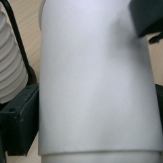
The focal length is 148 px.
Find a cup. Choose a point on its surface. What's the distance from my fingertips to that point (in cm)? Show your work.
Where the fingertips would meet: pixel (94, 91), depth ~ 11.4 cm
Cup: pixel (98, 84), depth ~ 6.5 cm
Ahead = object depth - fingertip depth = 6.5 - 11.4 = -4.9 cm
Right of the fingertips ~ -0.3 cm
Down from the fingertips ~ -0.6 cm
Straight-line distance = sqrt(ahead**2 + right**2 + down**2) = sqrt((-4.9)**2 + (-0.3)**2 + (-0.6)**2) = 4.9 cm
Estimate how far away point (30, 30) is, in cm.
33.2
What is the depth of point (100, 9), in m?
0.071
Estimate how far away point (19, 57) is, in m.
0.195
